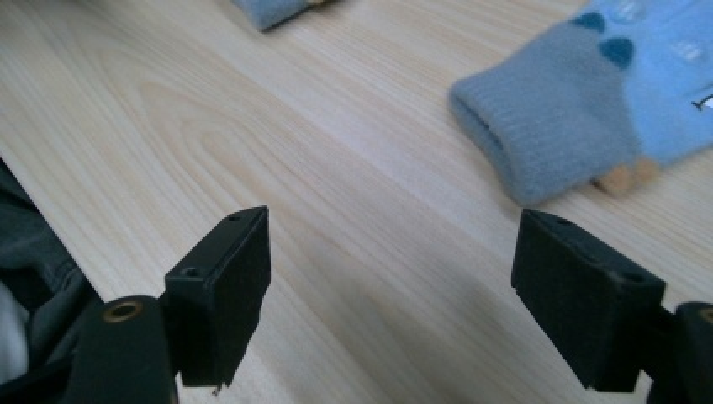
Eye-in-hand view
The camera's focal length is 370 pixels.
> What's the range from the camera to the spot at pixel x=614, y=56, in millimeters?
134 millimeters
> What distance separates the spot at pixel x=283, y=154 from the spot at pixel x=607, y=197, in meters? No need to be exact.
0.12 meters
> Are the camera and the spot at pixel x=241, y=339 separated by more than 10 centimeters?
no
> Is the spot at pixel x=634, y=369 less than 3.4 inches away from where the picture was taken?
yes
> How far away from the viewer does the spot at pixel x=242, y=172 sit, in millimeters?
152 millimeters
